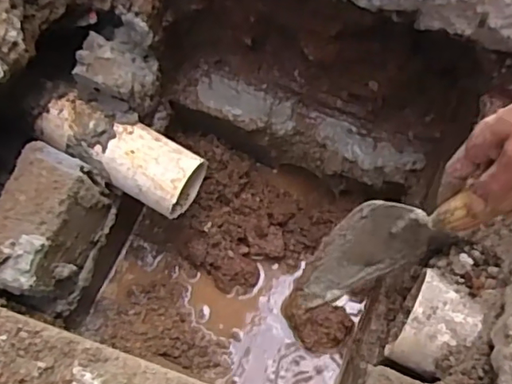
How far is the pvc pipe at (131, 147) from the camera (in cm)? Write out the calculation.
Opposite edges: (44, 107), (197, 194)
Physical span ≈ 23.1 cm
Apparent span = sqrt((197 - 44)^2 + (194 - 107)^2) = 176 px
Focal length ≈ 560 px
Depth = focal length * physical span / apparent span = 560 * 23.1 / 176 = 73.5 cm
